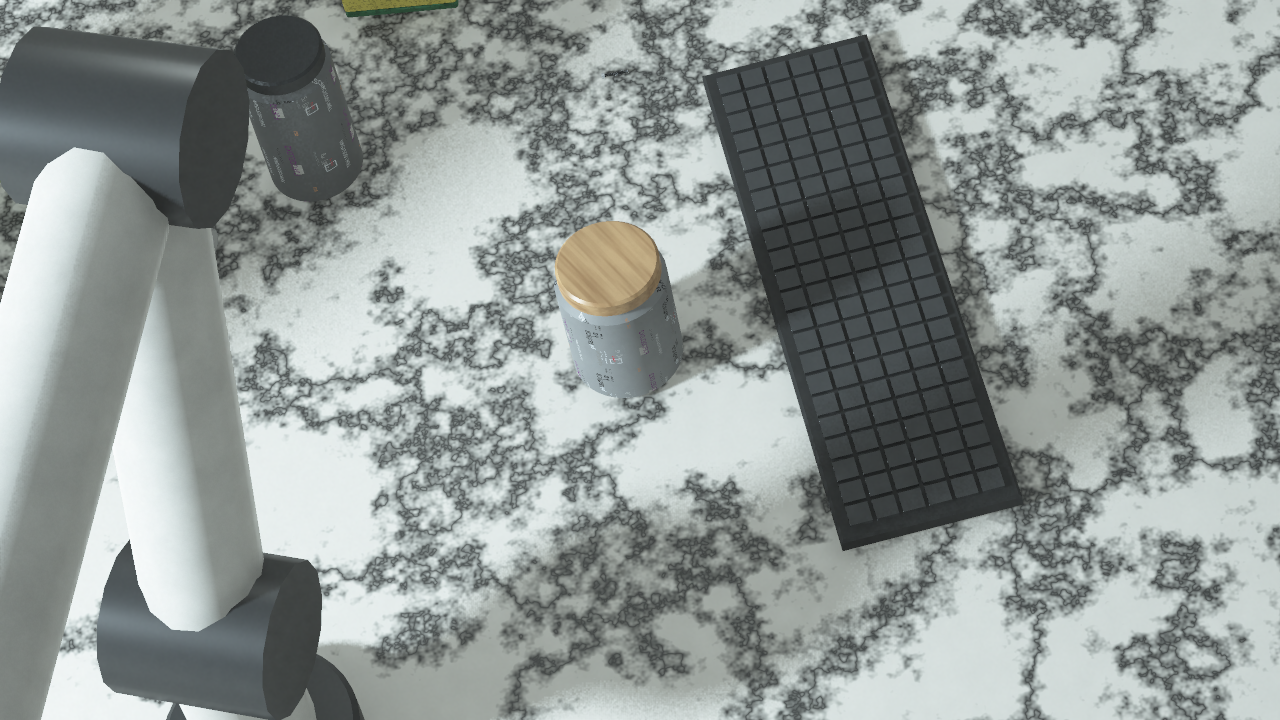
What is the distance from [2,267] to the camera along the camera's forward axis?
2.713m

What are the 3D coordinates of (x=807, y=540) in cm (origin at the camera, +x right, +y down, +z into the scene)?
(11.7, 12.6, 248.3)

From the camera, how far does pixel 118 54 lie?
2.013m

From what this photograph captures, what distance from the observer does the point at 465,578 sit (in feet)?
8.212

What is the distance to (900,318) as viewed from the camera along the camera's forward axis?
100.66 inches

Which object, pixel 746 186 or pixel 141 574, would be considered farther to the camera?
pixel 746 186

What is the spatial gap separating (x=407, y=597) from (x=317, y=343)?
0.236 meters

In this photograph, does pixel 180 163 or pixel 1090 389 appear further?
pixel 1090 389

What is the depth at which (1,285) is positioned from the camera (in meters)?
2.704

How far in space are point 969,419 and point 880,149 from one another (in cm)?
25.0

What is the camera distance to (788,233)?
261.6cm

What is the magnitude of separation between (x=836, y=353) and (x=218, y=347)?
57.2 centimetres

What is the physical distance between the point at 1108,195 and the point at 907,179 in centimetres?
14.8

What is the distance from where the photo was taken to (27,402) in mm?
1949

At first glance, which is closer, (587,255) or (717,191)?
(587,255)

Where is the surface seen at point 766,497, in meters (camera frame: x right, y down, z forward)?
(0.089, 0.097, 2.508)

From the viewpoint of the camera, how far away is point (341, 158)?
2.677 metres
